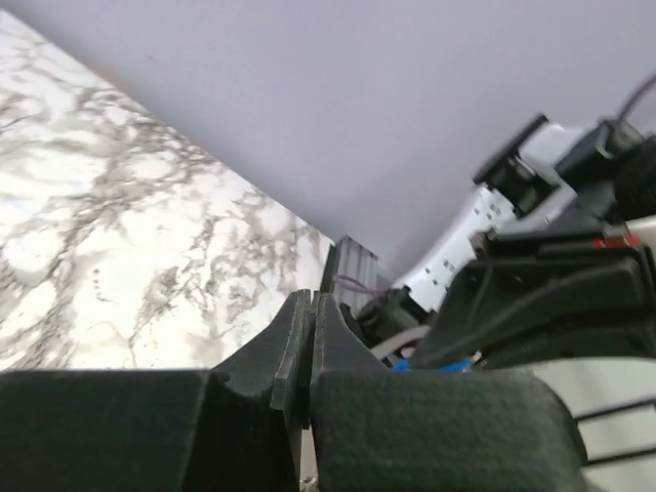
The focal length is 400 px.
Input: Looking at this photo, is the spot at x=408, y=334 or the spot at x=273, y=43 farther from where the picture was taken?
Output: The spot at x=273, y=43
Input: please estimate depth for the spot at x=422, y=331
[mm] A rough figure will do.
Output: About 513 mm
Input: The spot at x=397, y=324 and the spot at x=273, y=43: distance? [mm] A rough figure will do.
Output: About 501 mm
